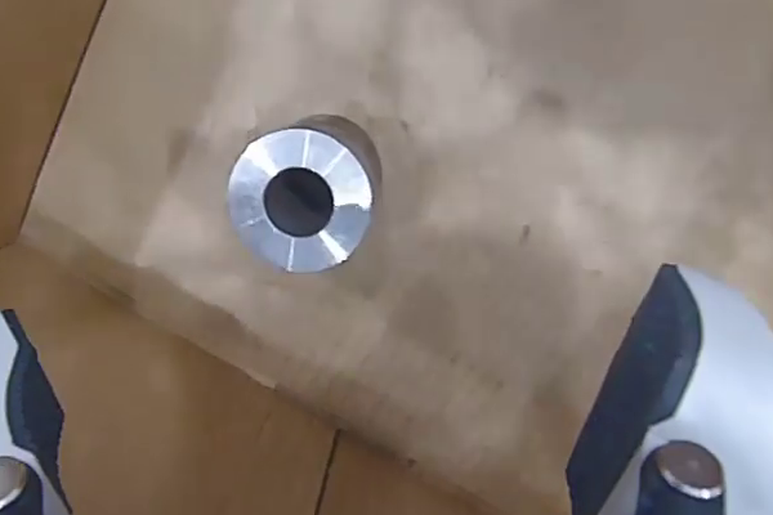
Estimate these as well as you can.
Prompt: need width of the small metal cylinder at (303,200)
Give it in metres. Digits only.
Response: 0.041

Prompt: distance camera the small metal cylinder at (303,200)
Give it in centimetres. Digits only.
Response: 17.4

